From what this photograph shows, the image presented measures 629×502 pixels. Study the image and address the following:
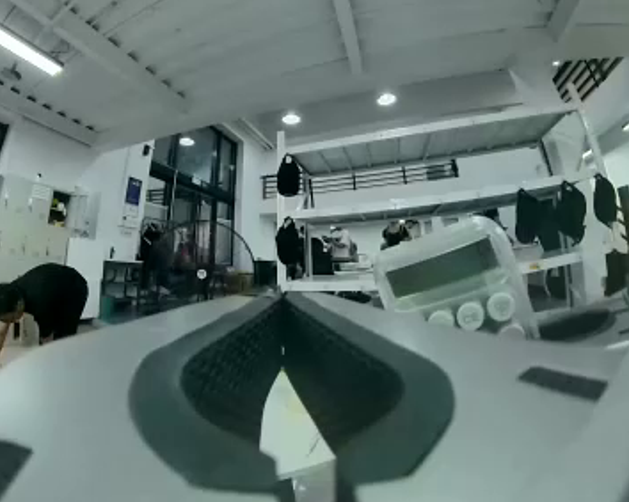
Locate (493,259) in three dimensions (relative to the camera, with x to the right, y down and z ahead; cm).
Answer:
(11.2, 1.1, 16.1)

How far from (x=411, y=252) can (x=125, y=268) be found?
4.532m

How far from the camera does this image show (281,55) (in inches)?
72.93

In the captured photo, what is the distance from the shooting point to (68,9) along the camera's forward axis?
0.902m

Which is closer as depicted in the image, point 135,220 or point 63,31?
point 63,31

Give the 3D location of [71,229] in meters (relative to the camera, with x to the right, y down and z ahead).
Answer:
(-2.885, -0.058, 2.526)

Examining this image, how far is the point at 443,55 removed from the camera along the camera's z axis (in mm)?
1839

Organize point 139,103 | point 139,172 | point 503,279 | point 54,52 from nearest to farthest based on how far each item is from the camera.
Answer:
1. point 503,279
2. point 54,52
3. point 139,103
4. point 139,172

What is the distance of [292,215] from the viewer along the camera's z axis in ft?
5.180

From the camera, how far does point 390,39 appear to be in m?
1.742

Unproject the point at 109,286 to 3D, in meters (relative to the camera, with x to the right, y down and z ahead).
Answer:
(-2.918, 0.696, 3.376)

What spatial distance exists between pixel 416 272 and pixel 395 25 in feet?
7.571

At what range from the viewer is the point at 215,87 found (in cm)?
221.4

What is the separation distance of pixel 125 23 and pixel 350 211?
7.113 ft

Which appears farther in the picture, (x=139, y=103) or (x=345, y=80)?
(x=139, y=103)

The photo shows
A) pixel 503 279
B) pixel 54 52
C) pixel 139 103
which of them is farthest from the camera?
pixel 139 103

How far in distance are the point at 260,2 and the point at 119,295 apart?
4244 millimetres

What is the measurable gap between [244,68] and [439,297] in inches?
99.97

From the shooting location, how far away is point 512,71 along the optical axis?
178.1cm

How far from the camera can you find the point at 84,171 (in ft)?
9.373

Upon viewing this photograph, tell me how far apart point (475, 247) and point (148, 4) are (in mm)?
2258

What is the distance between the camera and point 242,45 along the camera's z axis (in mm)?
1673

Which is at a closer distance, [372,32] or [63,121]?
[372,32]
